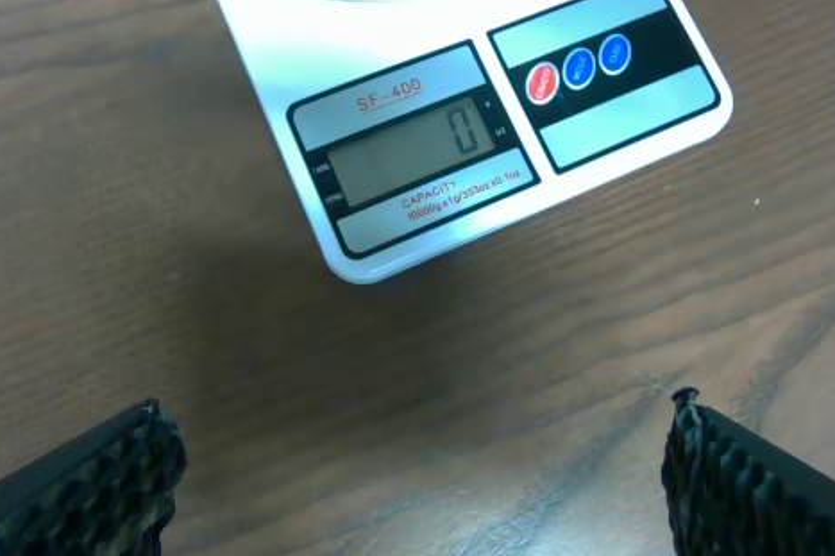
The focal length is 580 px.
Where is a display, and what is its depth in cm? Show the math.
Location: (438, 138)
Endpoints: (338, 179), (483, 121)
Size in the image = √((483 - 338)² + (179 - 121)²) = 156 px
Real size ≈ 5.1 cm
Depth = focal length × real size / size in the image = 580 × 5.1 / 156 = 19.0 cm
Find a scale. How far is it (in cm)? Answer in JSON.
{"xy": [481, 65], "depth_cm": 19.7}
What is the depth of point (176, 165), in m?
0.20
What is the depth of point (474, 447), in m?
0.18
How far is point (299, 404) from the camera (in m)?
0.18
